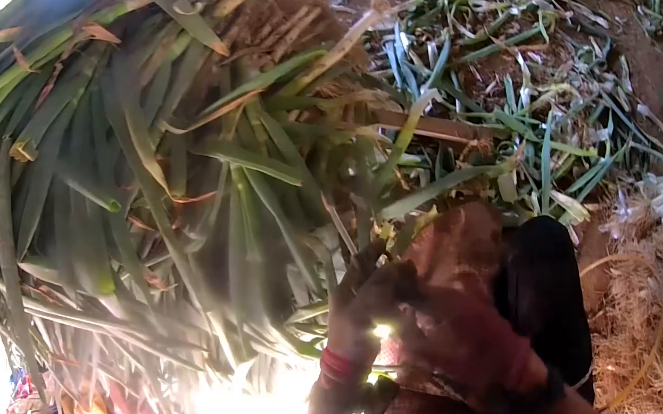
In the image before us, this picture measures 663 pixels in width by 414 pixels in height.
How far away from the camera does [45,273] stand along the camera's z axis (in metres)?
0.28

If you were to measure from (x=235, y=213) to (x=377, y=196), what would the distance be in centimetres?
31.6

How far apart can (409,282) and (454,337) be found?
87mm

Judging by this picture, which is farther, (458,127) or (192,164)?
(458,127)

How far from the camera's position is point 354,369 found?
0.31m

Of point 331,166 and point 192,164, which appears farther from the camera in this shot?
point 331,166

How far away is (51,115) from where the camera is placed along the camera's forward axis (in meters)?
0.29

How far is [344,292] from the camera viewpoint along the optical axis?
0.33m

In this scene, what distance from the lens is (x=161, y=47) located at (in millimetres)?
421

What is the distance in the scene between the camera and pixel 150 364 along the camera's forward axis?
50.9 cm

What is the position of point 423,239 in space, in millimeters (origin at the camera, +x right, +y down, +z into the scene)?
(175, 61, 600)

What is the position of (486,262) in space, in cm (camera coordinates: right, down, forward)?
(25.6, 9.0, 48.7)

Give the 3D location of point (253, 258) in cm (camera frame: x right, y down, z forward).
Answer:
(-11.7, 7.8, 47.9)

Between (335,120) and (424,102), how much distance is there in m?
0.21

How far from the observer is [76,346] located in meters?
0.41

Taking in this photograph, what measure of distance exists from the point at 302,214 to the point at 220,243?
0.498 ft

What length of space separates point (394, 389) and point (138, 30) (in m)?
0.67

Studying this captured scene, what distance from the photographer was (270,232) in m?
0.48

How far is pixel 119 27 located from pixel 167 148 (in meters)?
0.26

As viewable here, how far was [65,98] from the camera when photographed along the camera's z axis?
0.32 meters
